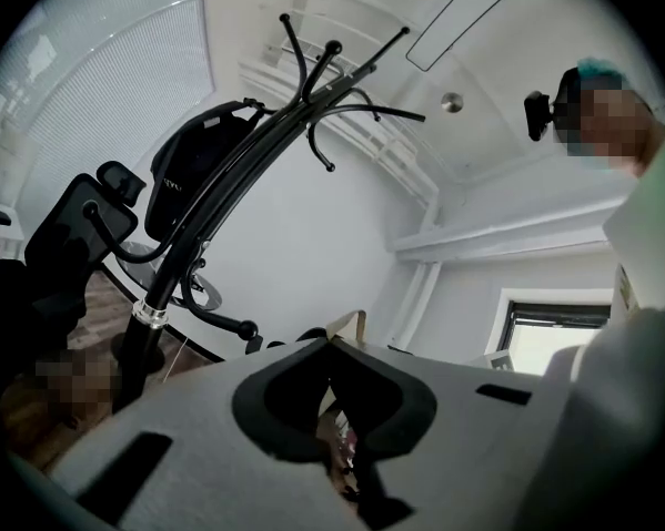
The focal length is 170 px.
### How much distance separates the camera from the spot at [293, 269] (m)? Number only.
1.56

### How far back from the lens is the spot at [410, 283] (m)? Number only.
1.88

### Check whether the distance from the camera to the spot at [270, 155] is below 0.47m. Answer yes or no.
Yes

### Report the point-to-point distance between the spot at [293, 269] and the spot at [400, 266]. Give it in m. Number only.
1.22

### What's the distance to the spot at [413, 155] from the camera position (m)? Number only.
1.54

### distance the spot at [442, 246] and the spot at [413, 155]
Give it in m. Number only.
1.06

